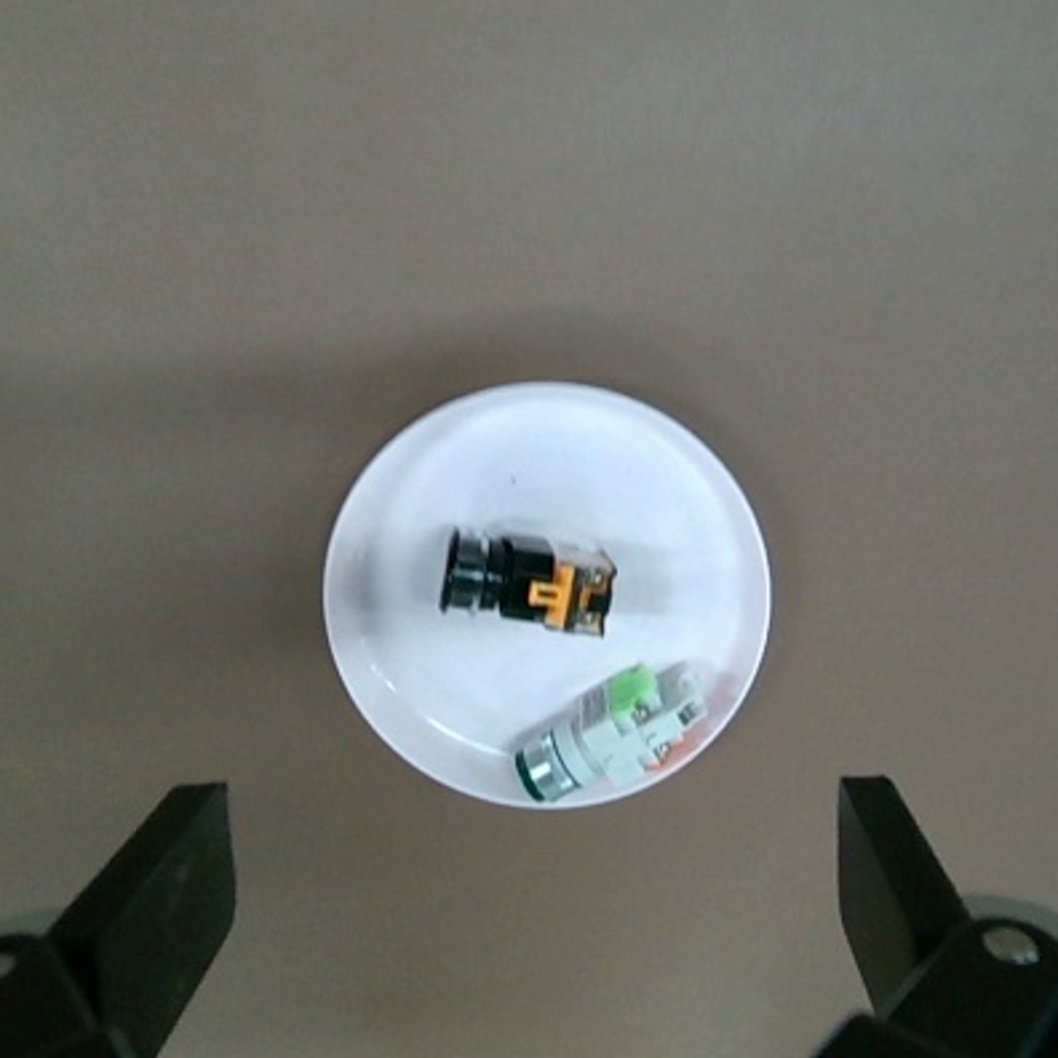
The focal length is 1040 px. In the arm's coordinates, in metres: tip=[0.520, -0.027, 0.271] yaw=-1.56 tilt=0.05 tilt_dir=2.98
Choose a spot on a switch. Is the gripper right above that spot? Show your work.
Switch: pixel (524, 578)
Where the gripper would land: (575, 458)
Error right in the image ≈ -0.019 m
Error up in the image ≈ -0.040 m
Image right, in the arm's axes = (cos(yaw), sin(yaw)) = (cos(-1.56), sin(-1.56)) = (0.011, -1.000)
Image up, in the arm's axes = (-sin(yaw), cos(yaw)) = (1.000, 0.011)
Move = error right × image right + error up × image up = -0.019 × (0.011, -1.000) + (-0.040) × (1.000, 0.011) = (-0.040, 0.019) m
New position = tip + move = (0.520, -0.027) + (-0.040, 0.019) = (0.480, -0.008) m
Distance to move = √((-0.040)² + 0.019²) = 0.044 m
Lined up (within 0.02 m)? 0.044 ≥ 0.02, so no
